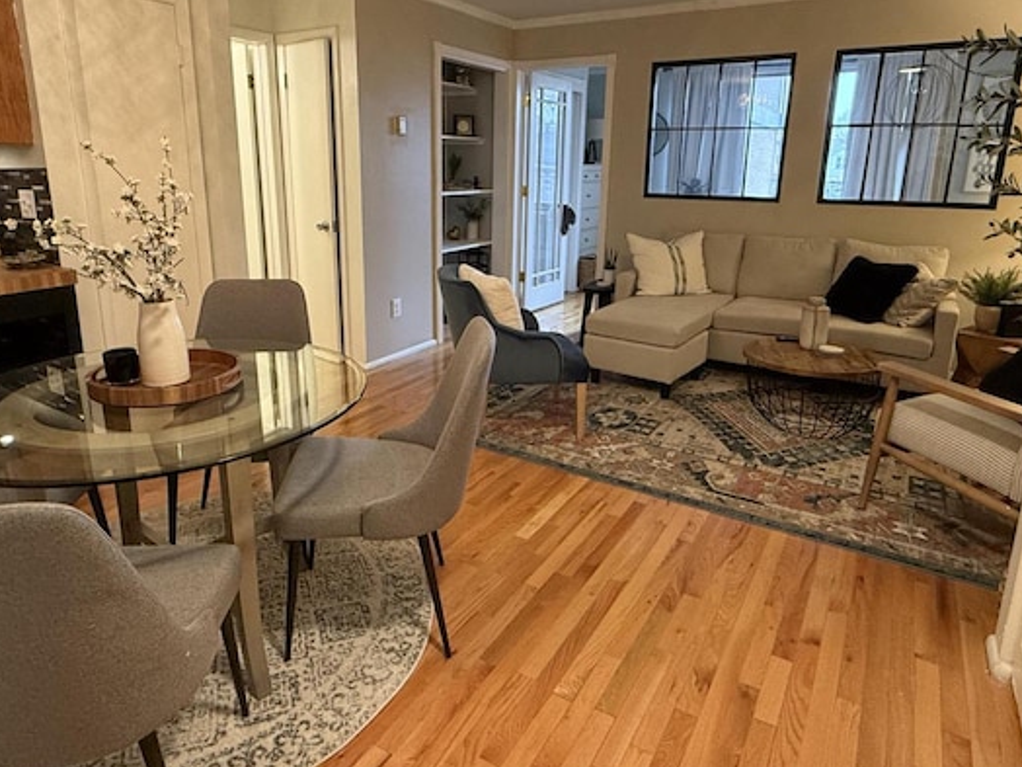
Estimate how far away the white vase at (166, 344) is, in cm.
173.8
